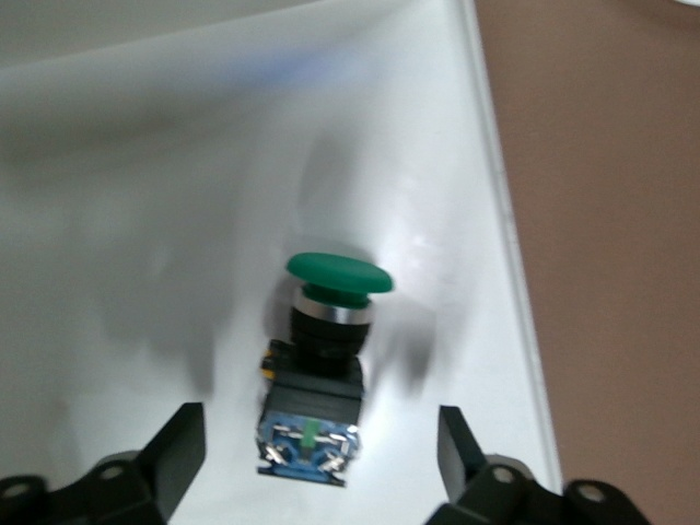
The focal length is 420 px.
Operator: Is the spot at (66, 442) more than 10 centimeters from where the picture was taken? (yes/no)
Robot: Yes.
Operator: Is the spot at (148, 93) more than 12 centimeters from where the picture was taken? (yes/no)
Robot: Yes.
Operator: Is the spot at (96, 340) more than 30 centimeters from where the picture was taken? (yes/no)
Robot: No.
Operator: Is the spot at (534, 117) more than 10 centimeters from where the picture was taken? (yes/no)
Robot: Yes.
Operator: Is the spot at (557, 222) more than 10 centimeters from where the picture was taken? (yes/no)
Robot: Yes.
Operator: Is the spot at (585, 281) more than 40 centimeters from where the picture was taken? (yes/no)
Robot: No.
